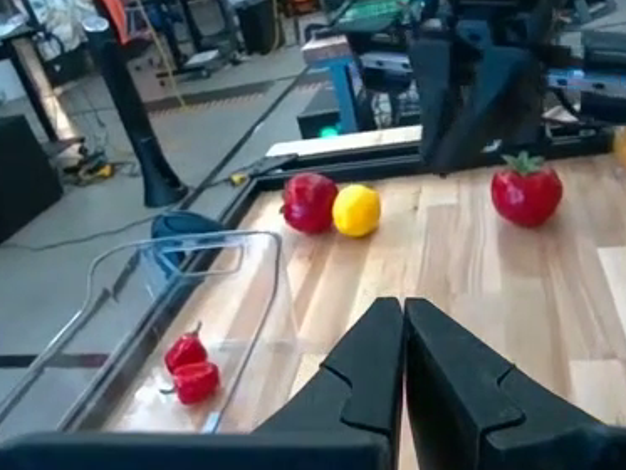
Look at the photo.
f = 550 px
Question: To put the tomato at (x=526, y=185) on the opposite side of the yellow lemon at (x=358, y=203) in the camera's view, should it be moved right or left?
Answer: Left

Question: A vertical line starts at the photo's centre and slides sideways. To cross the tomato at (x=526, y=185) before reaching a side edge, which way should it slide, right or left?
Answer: Right

